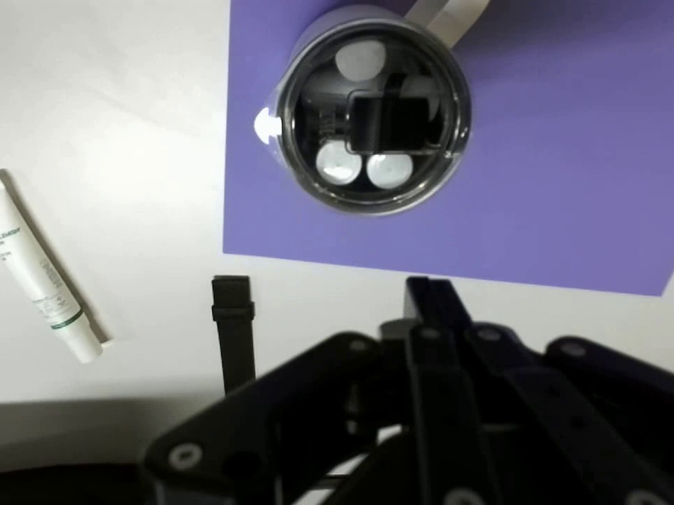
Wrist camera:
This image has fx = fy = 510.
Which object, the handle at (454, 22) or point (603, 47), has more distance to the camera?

point (603, 47)

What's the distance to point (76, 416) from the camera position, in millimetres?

429 millimetres

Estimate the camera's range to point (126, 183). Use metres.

0.33 metres

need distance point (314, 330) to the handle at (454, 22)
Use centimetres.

25 centimetres

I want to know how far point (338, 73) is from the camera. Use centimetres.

22 centimetres

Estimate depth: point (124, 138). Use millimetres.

318 millimetres

